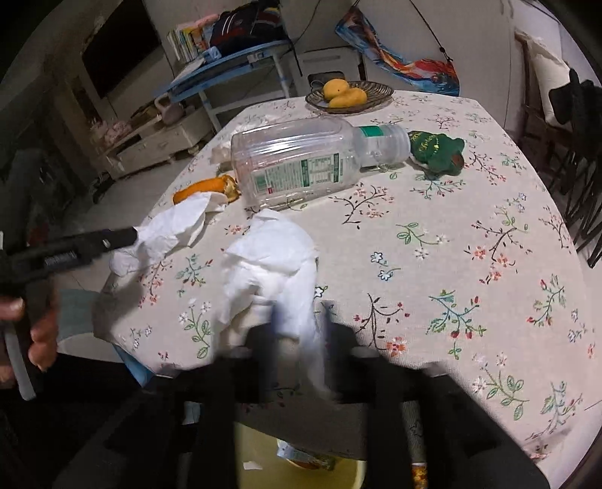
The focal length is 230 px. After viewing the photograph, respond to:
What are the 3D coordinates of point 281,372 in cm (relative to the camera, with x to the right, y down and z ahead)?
(-1.1, 6.8, 11.8)

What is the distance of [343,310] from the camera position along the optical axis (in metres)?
0.133

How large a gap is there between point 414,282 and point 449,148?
0.461 ft

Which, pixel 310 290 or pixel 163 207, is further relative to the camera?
pixel 163 207

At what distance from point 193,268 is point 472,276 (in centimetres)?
21.5

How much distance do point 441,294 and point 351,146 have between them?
0.129m

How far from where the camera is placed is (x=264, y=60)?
2.753ft

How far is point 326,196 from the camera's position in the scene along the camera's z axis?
200 mm

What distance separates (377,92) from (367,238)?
31.3 cm

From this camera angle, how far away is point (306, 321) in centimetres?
13.0

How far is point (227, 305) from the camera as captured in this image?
136 millimetres

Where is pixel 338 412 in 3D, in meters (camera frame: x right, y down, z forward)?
(0.019, 0.082, 0.097)

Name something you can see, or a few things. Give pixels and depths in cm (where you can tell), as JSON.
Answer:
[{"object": "empty clear plastic bottle", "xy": [312, 158]}, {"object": "yellow bin", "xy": [301, 466]}, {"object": "green wrapper", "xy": [437, 151], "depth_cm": 17.2}, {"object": "floral cloth", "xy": [452, 245], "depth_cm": 13.7}]

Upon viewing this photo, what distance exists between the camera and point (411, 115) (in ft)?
0.869

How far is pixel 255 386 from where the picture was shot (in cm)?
7.9

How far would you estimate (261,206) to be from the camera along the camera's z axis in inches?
8.27

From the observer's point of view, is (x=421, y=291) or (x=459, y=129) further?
(x=459, y=129)

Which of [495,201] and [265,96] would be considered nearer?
[495,201]
